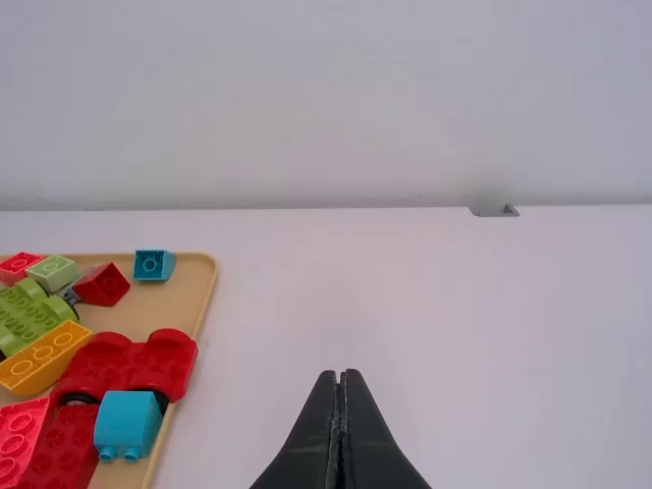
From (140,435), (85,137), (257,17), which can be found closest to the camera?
(140,435)

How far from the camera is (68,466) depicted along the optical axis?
0.793 feet

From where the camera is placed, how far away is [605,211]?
1.869ft

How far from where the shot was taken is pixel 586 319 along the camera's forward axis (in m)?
0.38

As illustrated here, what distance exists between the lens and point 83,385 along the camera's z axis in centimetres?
27.6

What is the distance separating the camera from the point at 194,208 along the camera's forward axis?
591mm

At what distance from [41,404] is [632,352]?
1.546ft

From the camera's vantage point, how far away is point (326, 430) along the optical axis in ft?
0.21

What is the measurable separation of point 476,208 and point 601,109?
210mm

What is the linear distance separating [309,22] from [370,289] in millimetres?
322

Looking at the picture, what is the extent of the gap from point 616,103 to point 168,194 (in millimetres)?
640

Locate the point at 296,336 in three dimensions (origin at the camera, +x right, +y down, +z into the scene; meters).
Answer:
(-0.034, 0.080, 0.360)

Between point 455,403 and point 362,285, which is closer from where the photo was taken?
point 455,403

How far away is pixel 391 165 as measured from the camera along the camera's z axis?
1.878ft

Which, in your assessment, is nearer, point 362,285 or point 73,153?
point 362,285

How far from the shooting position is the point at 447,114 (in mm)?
536

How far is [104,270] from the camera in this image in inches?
15.20

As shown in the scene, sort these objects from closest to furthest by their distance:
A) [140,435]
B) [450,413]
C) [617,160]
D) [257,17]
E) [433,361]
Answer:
[140,435], [450,413], [433,361], [257,17], [617,160]

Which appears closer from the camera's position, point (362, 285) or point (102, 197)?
point (362, 285)

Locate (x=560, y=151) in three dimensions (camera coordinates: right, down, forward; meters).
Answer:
(0.328, -0.141, 0.572)

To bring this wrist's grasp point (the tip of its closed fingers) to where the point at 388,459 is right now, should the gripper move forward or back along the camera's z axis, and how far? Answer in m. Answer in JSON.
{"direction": "back", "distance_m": 0.038}

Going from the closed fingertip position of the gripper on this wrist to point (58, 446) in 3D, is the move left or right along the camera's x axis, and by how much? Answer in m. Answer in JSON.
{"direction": "left", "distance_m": 0.176}

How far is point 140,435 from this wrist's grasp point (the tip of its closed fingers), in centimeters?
22.3

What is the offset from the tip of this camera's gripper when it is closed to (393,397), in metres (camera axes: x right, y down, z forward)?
(0.045, 0.082, 0.213)

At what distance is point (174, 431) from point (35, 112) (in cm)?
46.3

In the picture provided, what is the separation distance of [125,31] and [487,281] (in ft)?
1.66

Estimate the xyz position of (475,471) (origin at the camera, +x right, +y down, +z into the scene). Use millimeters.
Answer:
(93, 148, 262)
